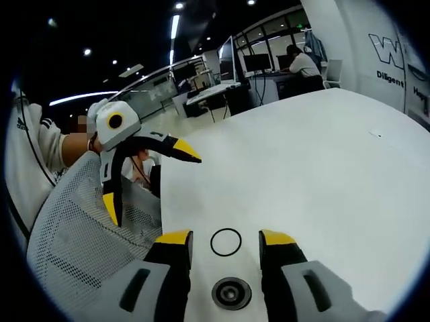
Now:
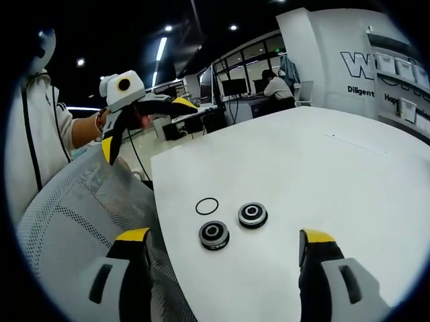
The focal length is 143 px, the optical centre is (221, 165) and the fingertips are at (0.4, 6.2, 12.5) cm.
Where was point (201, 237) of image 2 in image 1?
[215, 299]
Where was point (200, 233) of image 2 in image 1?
[214, 292]
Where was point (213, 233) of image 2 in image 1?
[230, 297]
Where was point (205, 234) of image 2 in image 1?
[221, 297]
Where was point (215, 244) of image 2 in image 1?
[234, 307]
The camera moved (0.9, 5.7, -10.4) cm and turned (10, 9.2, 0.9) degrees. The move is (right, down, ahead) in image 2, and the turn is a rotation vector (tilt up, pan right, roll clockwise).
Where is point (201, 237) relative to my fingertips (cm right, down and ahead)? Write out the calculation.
Match in image 1: (215, 299)
Lens distortion: too large to triangulate
Estimated depth ≈ 17.5 cm
Right of the camera ≈ -2.7 cm
Down from the camera ≈ 9.9 cm
Offset = (right, down, depth) - fingertips = (-2.7, 9.9, 17.5) - (0.4, 6.2, 12.5) = (-3.1, 3.7, 5.0) cm
Between the fingers? no
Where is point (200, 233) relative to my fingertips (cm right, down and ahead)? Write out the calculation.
Match in image 1: (214, 292)
Lens distortion: too large to triangulate
Estimated depth ≈ 18.3 cm
Right of the camera ≈ -2.9 cm
Down from the camera ≈ 9.6 cm
Offset = (right, down, depth) - fingertips = (-2.9, 9.6, 18.3) - (0.4, 6.2, 12.5) = (-3.3, 3.4, 5.8) cm
Between the fingers? no
